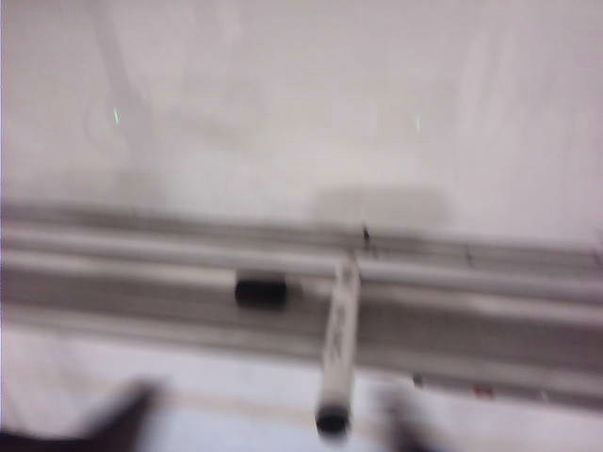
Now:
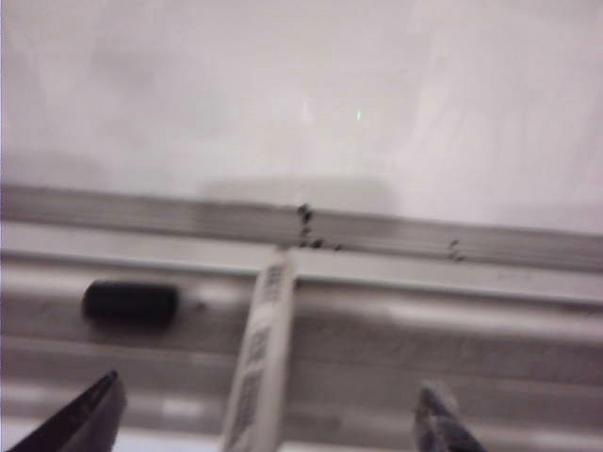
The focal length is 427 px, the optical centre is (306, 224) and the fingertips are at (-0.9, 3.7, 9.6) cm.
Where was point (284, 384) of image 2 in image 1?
[356, 340]
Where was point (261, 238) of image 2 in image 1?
[338, 250]
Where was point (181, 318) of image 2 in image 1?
[290, 304]
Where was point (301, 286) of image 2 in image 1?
[363, 284]
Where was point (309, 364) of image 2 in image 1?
[372, 333]
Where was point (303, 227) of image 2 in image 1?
[365, 244]
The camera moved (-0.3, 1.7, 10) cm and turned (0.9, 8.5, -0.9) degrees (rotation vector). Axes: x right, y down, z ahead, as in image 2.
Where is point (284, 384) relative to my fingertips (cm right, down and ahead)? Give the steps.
Same point in image 1: (356, 340)
Lens distortion: small
With the camera's turn undone = (356, 340) rotated by (-0.9, -8.5, 0.9) degrees = (291, 347)
Shift in y = 347 - 384 = -37 px
Pixels from centre = 347 - 224 = 123 px
Depth = (focal length * move down - pixels from centre * move ahead) / shift = (427 * 1.7 - 123 * 10) / (-37) = (725.9 - 1230) / (-37) = -504.1 / (-37) = 13.6 cm
Right of the camera = (x - centre x) * depth / focal length = (284 - 306) * 13.6 / 427 = -0.7 cm
Down from the camera = (y - centre y) * depth / focal length = (384 - 224) * 13.6 / 427 = 5.1 cm
Offset = (right, down, depth) - fingertips = (-0.7, 5.1, 13.6) - (-0.9, 3.7, 9.6) = (0.2, 1.4, 4.0) cm
Would the fingertips close on that exact spot? no
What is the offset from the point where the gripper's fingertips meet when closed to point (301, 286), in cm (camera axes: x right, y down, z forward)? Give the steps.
Same point in image 1: (363, 284)
Lens distortion: small
With the camera's turn undone = (363, 284) rotated by (-0.9, -8.5, 0.9) degrees = (298, 291)
Shift in y = 291 - 286 = 5 px, too small to triangulate
Estimated depth: about 18.5 cm
Right of the camera = (x - centre x) * depth / focal length = (301 - 306) * 18.5 / 427 = -0.2 cm
Down from the camera = (y - centre y) * depth / focal length = (286 - 224) * 18.5 / 427 = 2.7 cm
Offset = (right, down, depth) - fingertips = (-0.2, 2.7, 18.5) - (-0.9, 3.7, 9.6) = (0.7, -1.0, 8.9) cm
Would the fingertips close on that exact spot? no
